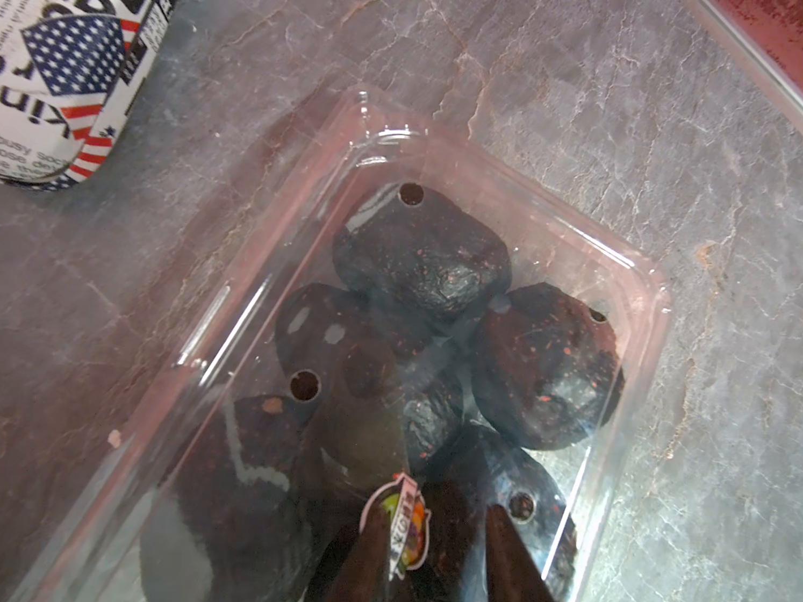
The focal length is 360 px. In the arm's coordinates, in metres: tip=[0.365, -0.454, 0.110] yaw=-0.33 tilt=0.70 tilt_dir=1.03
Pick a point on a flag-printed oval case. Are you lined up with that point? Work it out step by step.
Flag-printed oval case: pixel (40, 68)
Where the gripper would land if lowered straight down: (434, 515)
Error right in the image: about -0.158 m
Error up in the image: about 0.156 m
Image right, in the arm's axes = (cos(yaw), sin(yaw)) = (cos(-0.33), sin(-0.33)) = (0.946, -0.324)
Image up, in the arm's axes = (-sin(yaw), cos(yaw)) = (0.324, 0.946)
Move = error right * image right + error up * image up = -0.158 * (0.946, -0.324) + 0.156 * (0.324, 0.946) = (-0.099, 0.199) m
Goal = tip + move = (0.365, -0.454) + (-0.099, 0.199) = (0.266, -0.255) m
Length of the move = sqrt((-0.099)^2 + 0.199^2) = 0.222 m
Lined up (within 0.02 m)? 0.222 >= 0.02, so no
